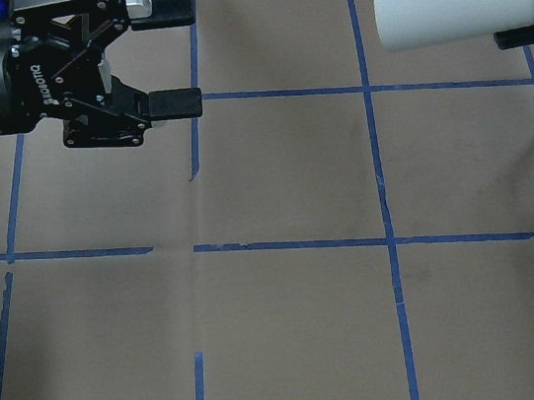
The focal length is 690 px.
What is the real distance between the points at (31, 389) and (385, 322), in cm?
43.2
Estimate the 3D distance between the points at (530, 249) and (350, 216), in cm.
22.3
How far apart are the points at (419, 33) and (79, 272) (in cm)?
56.5
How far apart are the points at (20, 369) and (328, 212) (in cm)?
43.7
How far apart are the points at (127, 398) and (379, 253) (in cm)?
36.0
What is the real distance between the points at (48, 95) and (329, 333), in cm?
49.7
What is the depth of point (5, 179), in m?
0.943
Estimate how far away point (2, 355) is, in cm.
83.9
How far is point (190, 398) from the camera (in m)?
0.805
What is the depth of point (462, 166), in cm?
91.0
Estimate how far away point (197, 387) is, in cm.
80.7
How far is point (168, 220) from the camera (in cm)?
90.3
